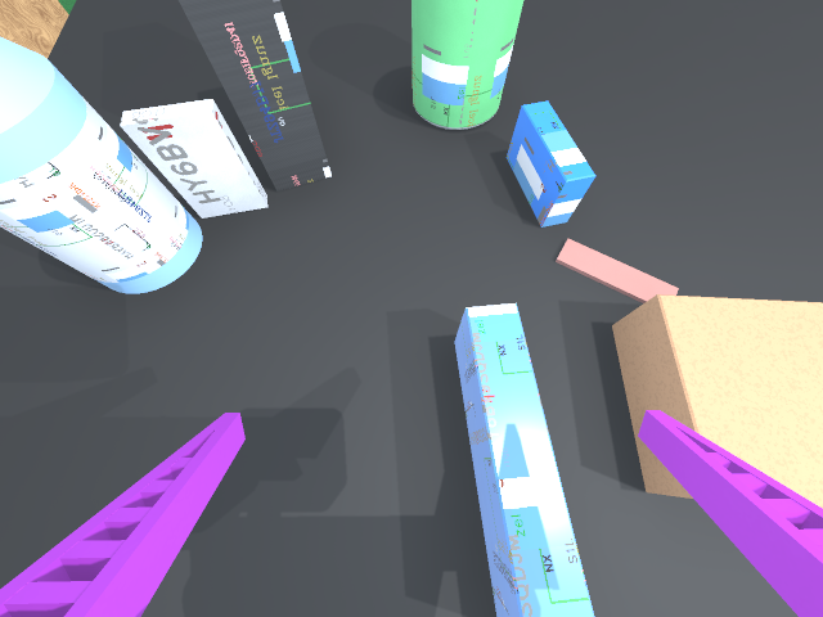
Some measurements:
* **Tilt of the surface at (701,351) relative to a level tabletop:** 0°
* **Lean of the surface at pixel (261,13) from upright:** 0°
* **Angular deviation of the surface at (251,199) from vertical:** 0°
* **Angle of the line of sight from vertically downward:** 25°
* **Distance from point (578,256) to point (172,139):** 250 mm
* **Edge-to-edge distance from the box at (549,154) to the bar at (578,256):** 14 mm
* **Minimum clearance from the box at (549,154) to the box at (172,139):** 184 mm
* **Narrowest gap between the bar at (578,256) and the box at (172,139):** 205 mm
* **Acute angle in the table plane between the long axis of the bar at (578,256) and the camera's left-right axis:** 32°
